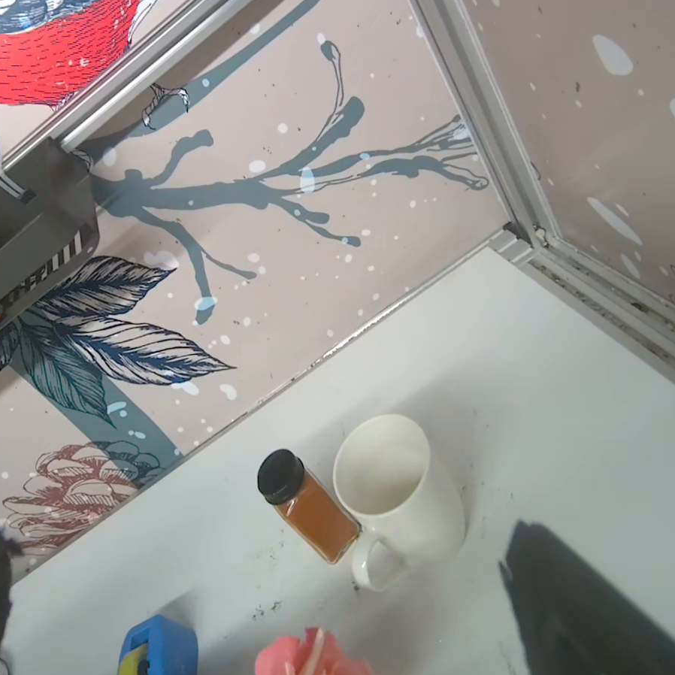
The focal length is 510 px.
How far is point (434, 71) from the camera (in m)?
0.59
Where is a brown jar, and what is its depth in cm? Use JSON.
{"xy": [289, 485], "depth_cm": 43.1}
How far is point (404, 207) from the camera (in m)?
0.66
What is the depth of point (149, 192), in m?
0.61
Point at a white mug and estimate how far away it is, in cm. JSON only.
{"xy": [389, 470], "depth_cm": 43.7}
